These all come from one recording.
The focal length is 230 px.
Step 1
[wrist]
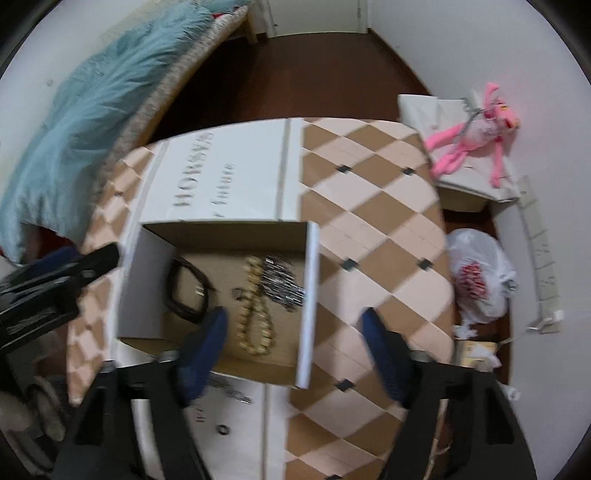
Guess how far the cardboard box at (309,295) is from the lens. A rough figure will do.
15 cm
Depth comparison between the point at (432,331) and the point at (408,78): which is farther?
the point at (408,78)
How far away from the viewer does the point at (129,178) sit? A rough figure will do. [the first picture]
32 cm
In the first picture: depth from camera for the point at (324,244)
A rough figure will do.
23 cm
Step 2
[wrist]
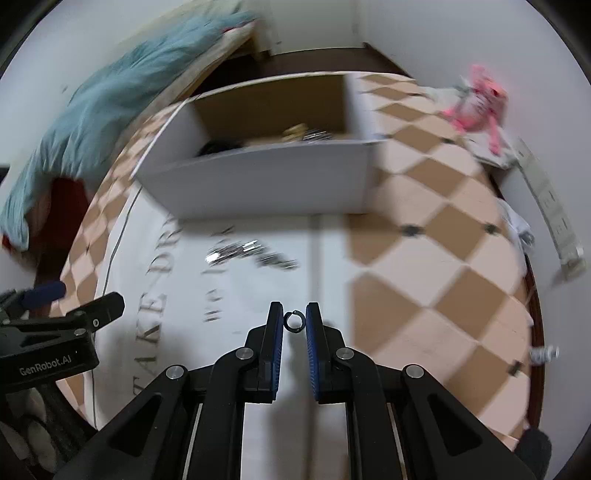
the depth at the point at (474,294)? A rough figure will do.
13 cm
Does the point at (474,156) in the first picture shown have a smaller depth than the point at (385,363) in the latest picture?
no
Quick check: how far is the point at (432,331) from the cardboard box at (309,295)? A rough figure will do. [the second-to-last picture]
14 cm
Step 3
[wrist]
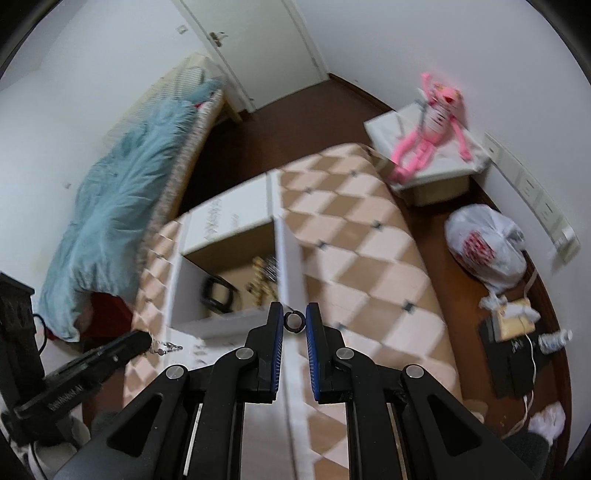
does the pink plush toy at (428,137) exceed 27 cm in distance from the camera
yes
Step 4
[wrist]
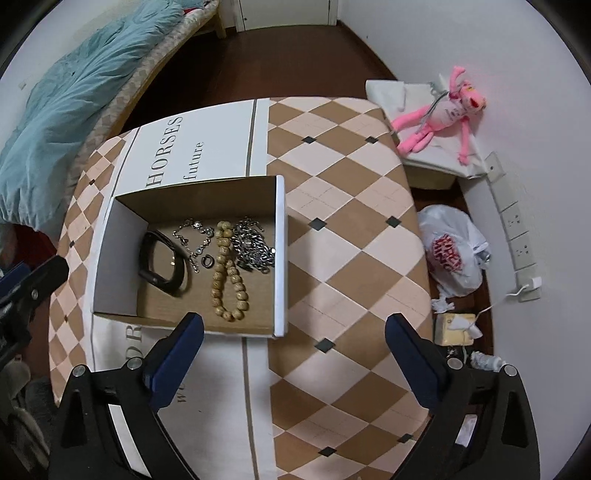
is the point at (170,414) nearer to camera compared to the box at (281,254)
no
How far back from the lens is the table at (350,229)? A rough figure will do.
23 cm
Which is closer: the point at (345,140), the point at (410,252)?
the point at (410,252)
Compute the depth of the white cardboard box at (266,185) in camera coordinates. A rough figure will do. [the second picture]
15 cm
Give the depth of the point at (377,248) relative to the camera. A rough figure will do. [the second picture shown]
16 cm
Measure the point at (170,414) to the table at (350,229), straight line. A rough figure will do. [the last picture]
29 cm
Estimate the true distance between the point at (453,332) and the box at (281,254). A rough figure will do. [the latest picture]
62 cm
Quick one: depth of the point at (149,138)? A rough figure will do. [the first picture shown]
55 cm
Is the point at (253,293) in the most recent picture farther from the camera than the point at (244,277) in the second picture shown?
yes
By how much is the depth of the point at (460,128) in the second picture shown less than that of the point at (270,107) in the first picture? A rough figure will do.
45 cm
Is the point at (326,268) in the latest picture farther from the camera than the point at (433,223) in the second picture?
yes
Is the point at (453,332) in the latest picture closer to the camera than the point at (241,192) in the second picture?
no
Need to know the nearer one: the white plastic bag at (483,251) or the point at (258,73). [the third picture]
the white plastic bag at (483,251)
